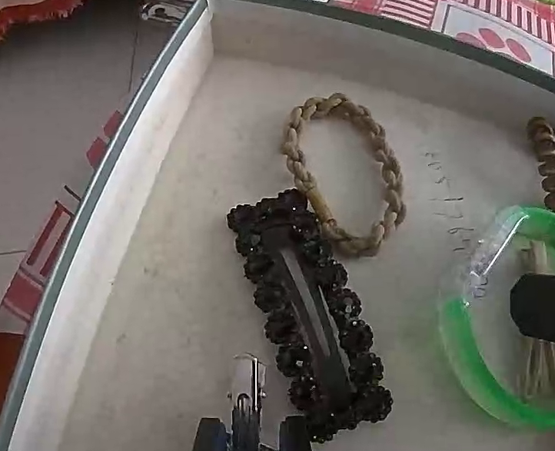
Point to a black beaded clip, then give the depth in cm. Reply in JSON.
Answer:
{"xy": [313, 316], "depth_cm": 13.7}

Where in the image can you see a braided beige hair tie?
[347, 174]

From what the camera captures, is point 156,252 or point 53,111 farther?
point 53,111

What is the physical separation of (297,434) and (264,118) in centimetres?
11.8

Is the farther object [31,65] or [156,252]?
[31,65]

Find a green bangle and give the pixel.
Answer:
[475,379]

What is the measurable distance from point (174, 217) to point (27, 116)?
0.856 metres

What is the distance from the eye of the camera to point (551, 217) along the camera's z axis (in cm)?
15.1

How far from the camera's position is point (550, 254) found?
0.511 ft

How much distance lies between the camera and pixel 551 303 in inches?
4.64

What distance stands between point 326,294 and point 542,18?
229mm

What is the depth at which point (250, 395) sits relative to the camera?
0.409ft

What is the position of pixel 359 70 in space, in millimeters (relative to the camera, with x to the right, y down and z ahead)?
(33, -63, 183)

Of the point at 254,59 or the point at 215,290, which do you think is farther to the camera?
the point at 254,59

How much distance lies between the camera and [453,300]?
134 millimetres

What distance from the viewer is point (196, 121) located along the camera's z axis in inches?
6.99

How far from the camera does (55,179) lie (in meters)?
0.785

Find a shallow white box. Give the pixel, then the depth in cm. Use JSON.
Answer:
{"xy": [128, 216], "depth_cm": 15.1}

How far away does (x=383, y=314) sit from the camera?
144mm

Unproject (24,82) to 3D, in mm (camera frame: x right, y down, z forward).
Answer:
(-524, -326, 879)

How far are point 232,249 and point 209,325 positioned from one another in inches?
1.04
